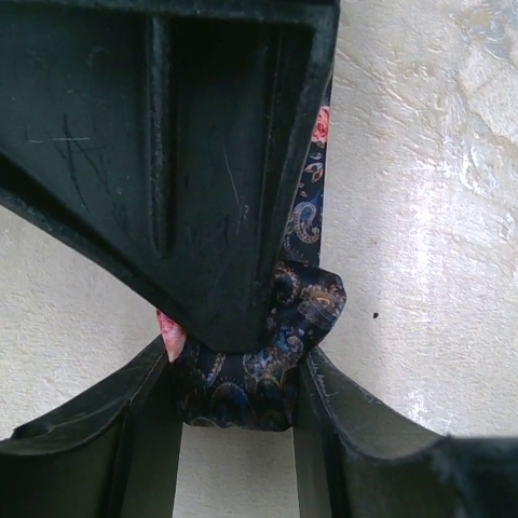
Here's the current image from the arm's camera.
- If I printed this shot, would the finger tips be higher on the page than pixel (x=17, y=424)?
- yes
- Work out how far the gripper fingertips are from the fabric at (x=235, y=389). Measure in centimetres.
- 3.2 centimetres
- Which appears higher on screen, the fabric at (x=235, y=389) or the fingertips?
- the fingertips
